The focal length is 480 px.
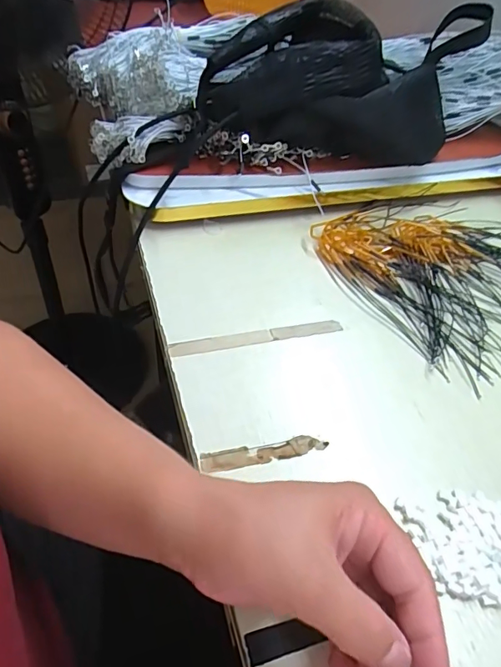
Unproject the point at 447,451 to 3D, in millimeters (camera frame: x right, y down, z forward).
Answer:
(139, 83, 343)

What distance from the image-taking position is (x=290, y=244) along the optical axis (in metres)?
0.515

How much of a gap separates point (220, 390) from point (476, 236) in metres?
0.350

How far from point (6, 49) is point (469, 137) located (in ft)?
2.091

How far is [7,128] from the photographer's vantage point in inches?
31.53

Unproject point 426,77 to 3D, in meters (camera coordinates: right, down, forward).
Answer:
(0.205, -0.298, 0.562)

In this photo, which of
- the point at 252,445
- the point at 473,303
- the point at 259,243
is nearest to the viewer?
the point at 252,445

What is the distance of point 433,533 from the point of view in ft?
0.975

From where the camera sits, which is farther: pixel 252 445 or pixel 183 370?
pixel 183 370

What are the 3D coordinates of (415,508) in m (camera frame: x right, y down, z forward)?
(0.104, 0.111, 0.308)

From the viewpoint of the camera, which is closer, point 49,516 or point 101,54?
point 49,516

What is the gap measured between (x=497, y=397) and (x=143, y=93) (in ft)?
1.532

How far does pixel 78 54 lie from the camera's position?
64.0 centimetres

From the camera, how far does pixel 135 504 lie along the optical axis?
0.770ft

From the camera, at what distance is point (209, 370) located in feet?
1.238

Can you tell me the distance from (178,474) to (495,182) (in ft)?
1.844

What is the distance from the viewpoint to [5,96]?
0.768 m

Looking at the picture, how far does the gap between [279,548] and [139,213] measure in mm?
393

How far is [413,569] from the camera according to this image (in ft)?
0.719

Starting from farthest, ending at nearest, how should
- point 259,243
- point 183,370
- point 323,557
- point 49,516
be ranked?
point 259,243 → point 183,370 → point 49,516 → point 323,557

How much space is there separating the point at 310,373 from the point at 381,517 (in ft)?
0.548

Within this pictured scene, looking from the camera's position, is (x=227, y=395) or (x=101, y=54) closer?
(x=227, y=395)

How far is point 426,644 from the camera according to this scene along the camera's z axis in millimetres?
206
